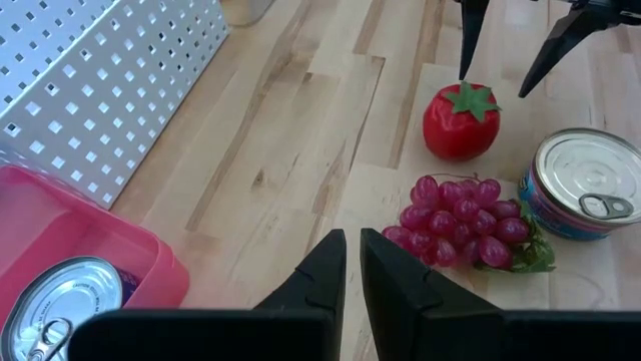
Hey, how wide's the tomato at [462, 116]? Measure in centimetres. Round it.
6 cm

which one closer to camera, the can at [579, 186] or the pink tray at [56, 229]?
The can

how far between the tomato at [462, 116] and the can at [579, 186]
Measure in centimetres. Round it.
10 cm

